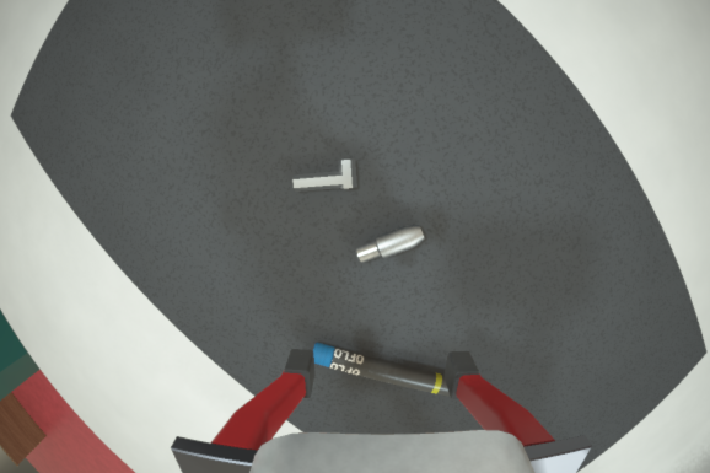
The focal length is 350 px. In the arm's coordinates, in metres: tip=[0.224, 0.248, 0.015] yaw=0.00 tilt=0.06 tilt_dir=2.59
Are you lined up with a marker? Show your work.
Marker: pixel (380, 369)
Where the gripper would land: (381, 293)
Gap right in the image ≈ 0.002 m
Gap up in the image ≈ -0.048 m
Image right, in the arm's axes = (cos(yaw), sin(yaw)) = (cos(0.00), sin(0.00)) = (1.000, 0.000)
Image up, in the arm's axes = (-sin(yaw), cos(yaw)) = (0.000, 1.000)
Move = gap right · image right + gap up · image up = 0.002 · (1.000, 0.000) + (-0.048) · (0.000, 1.000) = (0.002, -0.048) m
New position = tip + move = (0.224, 0.248) + (0.002, -0.048) = (0.226, 0.200) m
Length of the move = √(0.002² + (-0.048)²) = 0.048 m
Lined up (within 0.02 m)? 0.048 ≥ 0.02, so no
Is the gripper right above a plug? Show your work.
Plug: pixel (391, 243)
Where the gripper would land: (381, 293)
Gap right in the image ≈ 0.003 m
Gap up in the image ≈ 0.035 m
Image right, in the arm's axes = (cos(yaw), sin(yaw)) = (cos(0.00), sin(0.00)) = (1.000, 0.000)
Image up, in the arm's axes = (-sin(yaw), cos(yaw)) = (0.000, 1.000)
Move = gap right · image right + gap up · image up = 0.003 · (1.000, 0.000) + 0.035 · (0.000, 1.000) = (0.003, 0.035) m
New position = tip + move = (0.224, 0.248) + (0.003, 0.035) = (0.227, 0.283) m
Length of the move = √(0.003² + 0.035²) = 0.035 m
Lined up (within 0.02 m)? 0.035 ≥ 0.02, so no
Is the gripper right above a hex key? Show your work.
Hex key: pixel (328, 178)
Where the gripper would land: (381, 293)
Gap right in the image ≈ -0.032 m
Gap up in the image ≈ 0.069 m
Image right, in the arm's axes = (cos(yaw), sin(yaw)) = (cos(0.00), sin(0.00)) = (1.000, 0.000)
Image up, in the arm's axes = (-sin(yaw), cos(yaw)) = (0.000, 1.000)
Move = gap right · image right + gap up · image up = -0.032 · (1.000, 0.000) + 0.069 · (0.000, 1.000) = (-0.032, 0.069) m
New position = tip + move = (0.224, 0.248) + (-0.032, 0.069) = (0.192, 0.317) m
Length of the move = √((-0.032)² + 0.069²) = 0.076 m
Lined up (within 0.02 m)? 0.076 ≥ 0.02, so no
